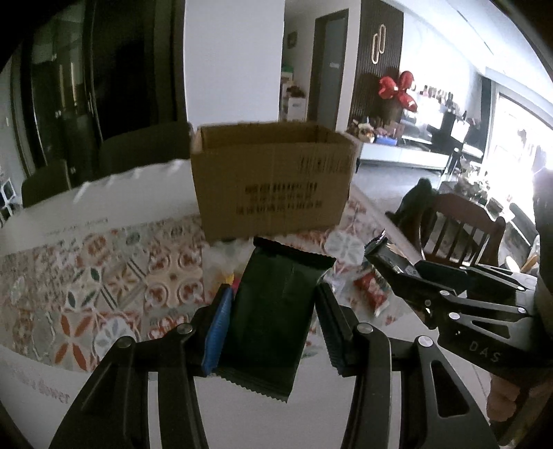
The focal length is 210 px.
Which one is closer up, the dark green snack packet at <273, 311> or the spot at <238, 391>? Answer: The nearer one is the dark green snack packet at <273, 311>.
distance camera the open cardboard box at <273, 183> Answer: Its depth is about 11.0 in.
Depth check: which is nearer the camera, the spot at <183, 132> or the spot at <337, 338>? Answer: the spot at <337, 338>
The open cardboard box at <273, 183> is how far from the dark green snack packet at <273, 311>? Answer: That's roughly 8.0 in.
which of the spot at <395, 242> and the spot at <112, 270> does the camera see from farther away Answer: Probably the spot at <395, 242>.
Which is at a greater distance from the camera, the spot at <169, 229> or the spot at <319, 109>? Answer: The more distant is the spot at <319, 109>.
